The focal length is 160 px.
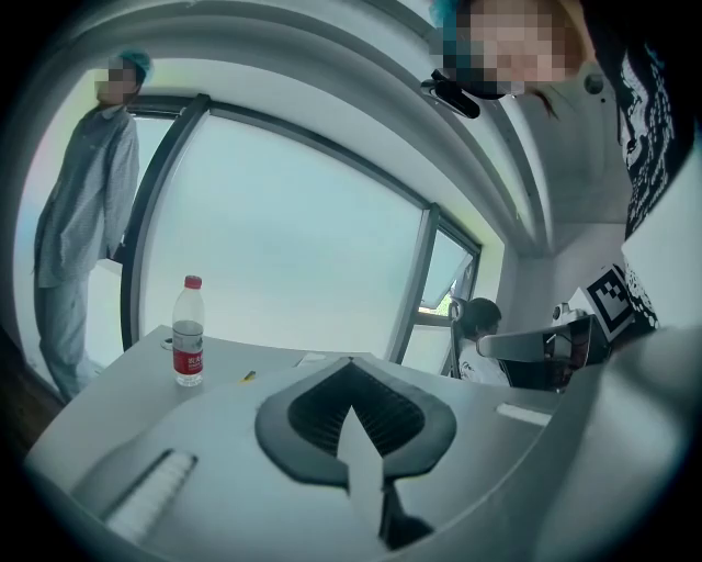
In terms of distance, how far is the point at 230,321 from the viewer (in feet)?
2.400

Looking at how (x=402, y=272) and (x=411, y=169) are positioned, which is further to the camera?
(x=402, y=272)

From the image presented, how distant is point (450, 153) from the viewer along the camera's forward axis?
812mm

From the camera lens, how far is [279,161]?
0.739 m

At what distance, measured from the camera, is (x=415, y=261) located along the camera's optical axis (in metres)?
1.216

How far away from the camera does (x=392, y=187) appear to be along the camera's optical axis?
1036 mm

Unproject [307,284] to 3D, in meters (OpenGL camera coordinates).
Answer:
(-0.241, -0.028, -0.900)

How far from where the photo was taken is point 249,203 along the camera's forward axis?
710 mm

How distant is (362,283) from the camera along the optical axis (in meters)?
1.060

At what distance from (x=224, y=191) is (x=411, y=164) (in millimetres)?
1011

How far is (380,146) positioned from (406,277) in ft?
2.923

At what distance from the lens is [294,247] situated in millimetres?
843

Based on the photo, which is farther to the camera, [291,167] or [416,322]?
[416,322]

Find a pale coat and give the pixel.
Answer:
[82,218]

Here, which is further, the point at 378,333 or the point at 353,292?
the point at 378,333

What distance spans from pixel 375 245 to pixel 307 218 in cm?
46.4

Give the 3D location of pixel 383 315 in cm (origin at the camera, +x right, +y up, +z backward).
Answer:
(23.2, -25.9, -117.2)

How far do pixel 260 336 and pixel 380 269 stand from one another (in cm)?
83.9
